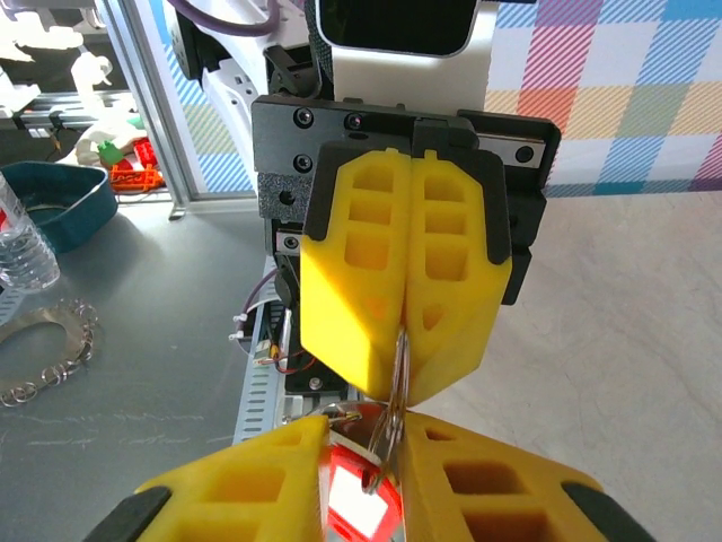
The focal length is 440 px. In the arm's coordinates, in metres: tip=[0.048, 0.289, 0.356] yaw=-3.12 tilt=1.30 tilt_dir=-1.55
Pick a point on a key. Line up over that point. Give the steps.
Key: pixel (353, 497)
Going straight down, the gripper lands at: (363, 462)
Offset right in the image ≈ -0.002 m
Offset up in the image ≈ -0.003 m
Image right, in the arm's axes = (cos(yaw), sin(yaw)) = (cos(-3.12), sin(-3.12)) = (-1.000, -0.022)
Image up, in the arm's axes = (-sin(yaw), cos(yaw)) = (0.022, -1.000)
Move = offset right · image right + offset up · image up = -0.002 · (-1.000, -0.022) + (-0.003) · (0.022, -1.000) = (0.002, 0.003) m
Target = tip + move = (0.048, 0.289) + (0.002, 0.003) = (0.050, 0.292) m
Length of the move = √(0.002² + 0.003²) = 0.004 m
Lined up to begin with (within 0.02 m)? 0.004 < 0.02, so yes
